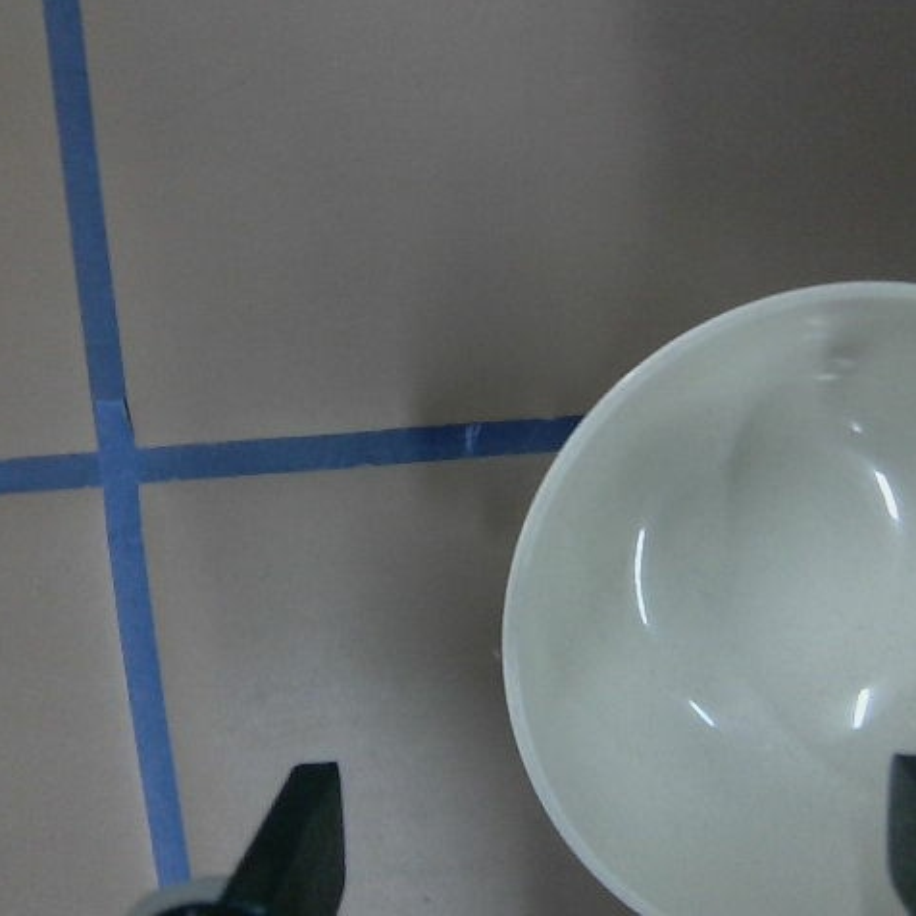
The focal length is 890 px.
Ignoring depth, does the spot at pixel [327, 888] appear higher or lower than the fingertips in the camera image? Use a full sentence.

The spot at pixel [327, 888] is lower in the camera image.

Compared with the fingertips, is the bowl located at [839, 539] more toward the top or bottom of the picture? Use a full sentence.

The bowl located at [839, 539] is nearer the top of the picture than the fingertips.

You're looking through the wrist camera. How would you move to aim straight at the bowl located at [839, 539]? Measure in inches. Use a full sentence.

Getting the TCP in line with the bowl takes 2.9 inches to the right and 0.9 inches up.

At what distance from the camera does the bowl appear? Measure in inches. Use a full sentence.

The camera sees the bowl at a depth of 10.0 inches.

